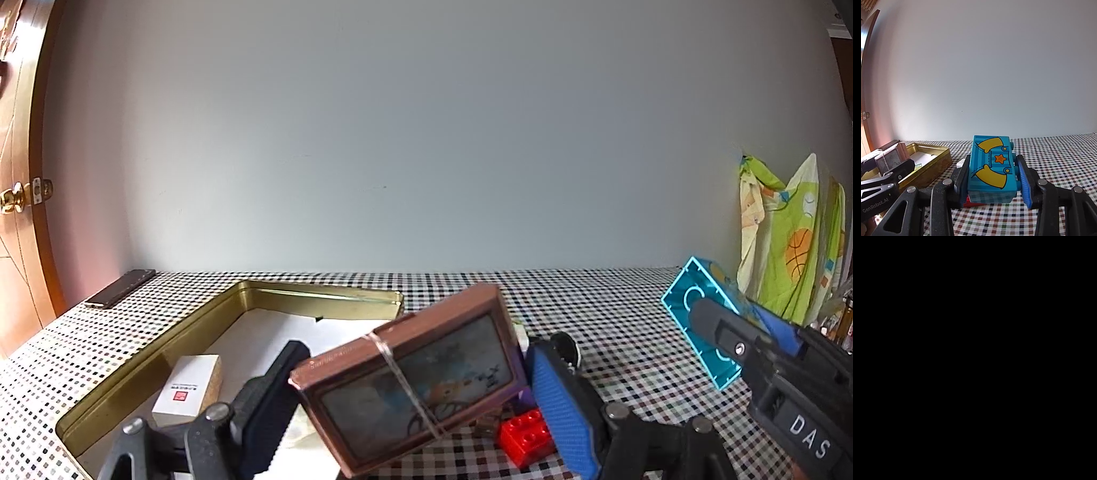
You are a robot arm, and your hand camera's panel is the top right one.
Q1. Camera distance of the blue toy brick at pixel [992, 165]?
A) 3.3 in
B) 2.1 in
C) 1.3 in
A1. A

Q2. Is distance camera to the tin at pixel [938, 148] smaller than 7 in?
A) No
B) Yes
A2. A

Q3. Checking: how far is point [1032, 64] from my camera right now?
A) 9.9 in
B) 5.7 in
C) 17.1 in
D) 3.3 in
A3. C

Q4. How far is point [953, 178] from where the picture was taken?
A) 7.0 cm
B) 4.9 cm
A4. A

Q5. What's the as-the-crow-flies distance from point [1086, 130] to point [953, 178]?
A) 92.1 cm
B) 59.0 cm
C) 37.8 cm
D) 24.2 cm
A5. B

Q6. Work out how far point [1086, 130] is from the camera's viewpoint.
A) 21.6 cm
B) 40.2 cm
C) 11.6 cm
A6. B

